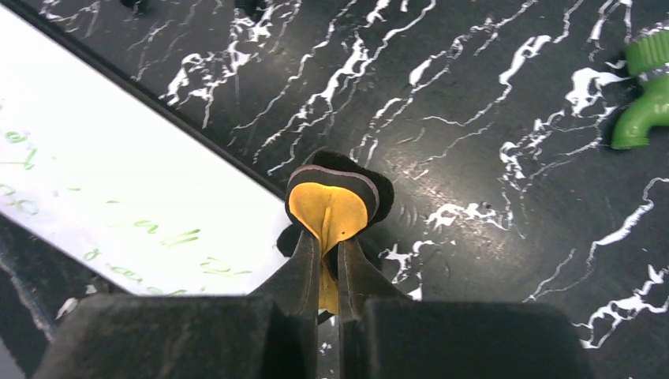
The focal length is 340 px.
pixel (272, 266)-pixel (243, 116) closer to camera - pixel (272, 266)
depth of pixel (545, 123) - 0.271 m
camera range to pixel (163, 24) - 0.359 m
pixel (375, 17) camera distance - 0.309 m
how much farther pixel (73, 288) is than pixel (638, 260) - 0.107 m
